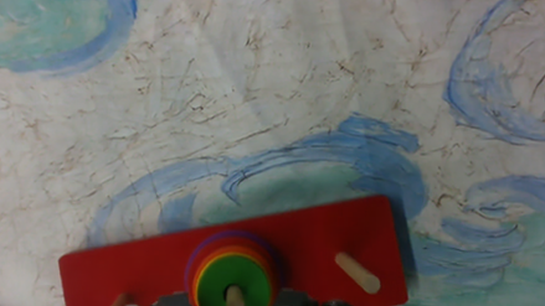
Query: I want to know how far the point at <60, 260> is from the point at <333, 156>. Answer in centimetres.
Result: About 15.9 centimetres, straight-line.
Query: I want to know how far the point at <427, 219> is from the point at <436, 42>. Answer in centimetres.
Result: About 9.9 centimetres, straight-line.
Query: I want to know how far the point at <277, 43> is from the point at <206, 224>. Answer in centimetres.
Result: About 10.8 centimetres, straight-line.
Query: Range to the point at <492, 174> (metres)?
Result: Somewhere near 0.320 metres.
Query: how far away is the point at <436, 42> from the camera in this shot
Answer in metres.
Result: About 0.320 metres from the camera.
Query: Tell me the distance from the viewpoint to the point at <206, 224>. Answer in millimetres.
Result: Depth: 309 millimetres.
